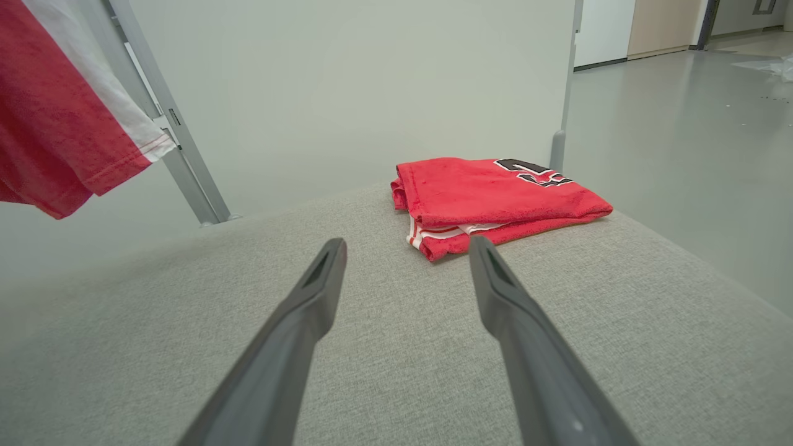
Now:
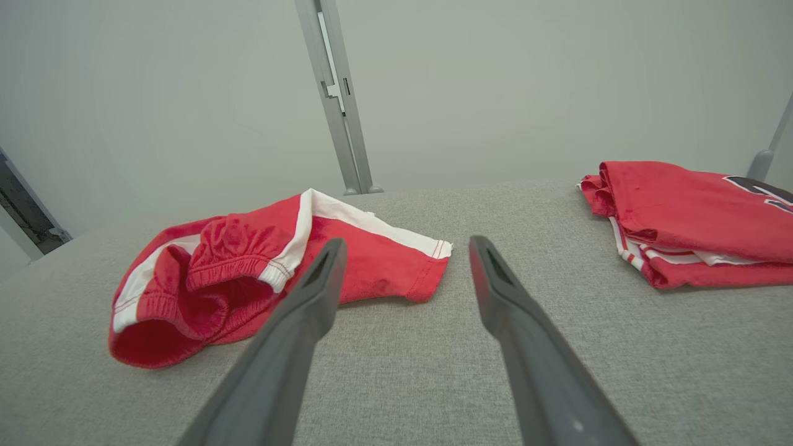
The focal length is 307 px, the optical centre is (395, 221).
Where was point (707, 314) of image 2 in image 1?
[464, 273]
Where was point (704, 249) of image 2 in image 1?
[463, 223]
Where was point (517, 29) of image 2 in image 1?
[338, 51]
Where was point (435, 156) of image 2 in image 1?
[290, 175]
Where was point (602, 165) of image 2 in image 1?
[397, 167]
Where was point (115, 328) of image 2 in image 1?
out of view
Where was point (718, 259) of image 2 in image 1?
[472, 228]
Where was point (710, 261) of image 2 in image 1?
[468, 231]
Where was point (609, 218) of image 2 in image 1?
[409, 210]
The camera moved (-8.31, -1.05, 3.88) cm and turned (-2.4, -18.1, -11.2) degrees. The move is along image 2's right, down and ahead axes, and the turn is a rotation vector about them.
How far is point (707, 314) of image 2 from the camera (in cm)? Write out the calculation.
In image 1: (464, 273)
Lens distortion: too large to triangulate
Depth by eye ≈ 20.2 cm
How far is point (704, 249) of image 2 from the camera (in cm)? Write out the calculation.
In image 1: (463, 223)
Lens distortion: too large to triangulate
Depth by eye ≈ 22.1 cm
